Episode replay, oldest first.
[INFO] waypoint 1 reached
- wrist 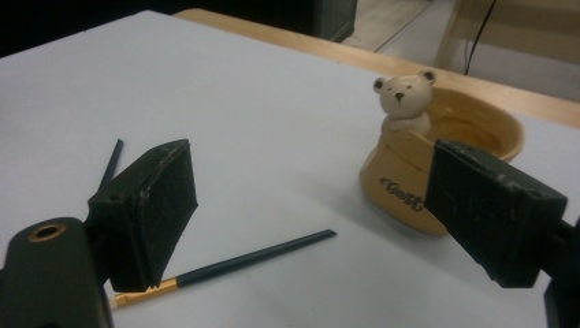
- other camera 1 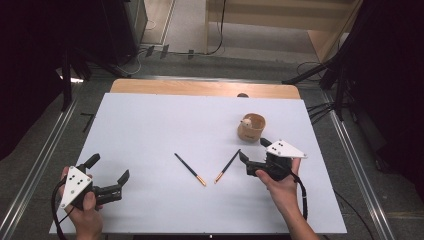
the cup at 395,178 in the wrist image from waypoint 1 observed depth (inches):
7.6
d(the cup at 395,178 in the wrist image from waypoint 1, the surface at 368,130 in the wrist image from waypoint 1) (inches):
4.4
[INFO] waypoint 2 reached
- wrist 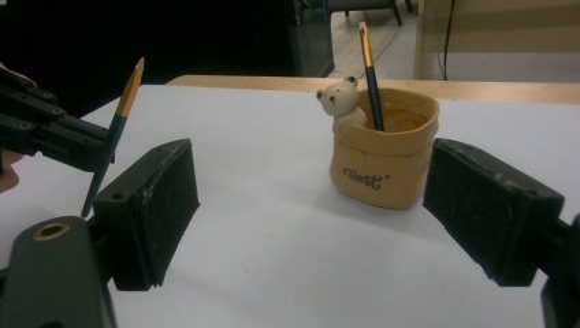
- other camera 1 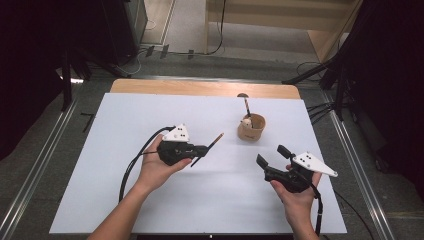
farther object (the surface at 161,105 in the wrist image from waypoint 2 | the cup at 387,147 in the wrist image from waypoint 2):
surface at 161,105 in the wrist image from waypoint 2
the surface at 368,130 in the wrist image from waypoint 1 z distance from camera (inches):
11.6
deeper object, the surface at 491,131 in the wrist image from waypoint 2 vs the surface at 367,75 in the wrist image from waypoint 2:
surface at 491,131 in the wrist image from waypoint 2
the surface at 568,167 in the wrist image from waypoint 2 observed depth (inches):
9.7
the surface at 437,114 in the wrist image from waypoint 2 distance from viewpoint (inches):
8.1
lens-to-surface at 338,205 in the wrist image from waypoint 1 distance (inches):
9.0
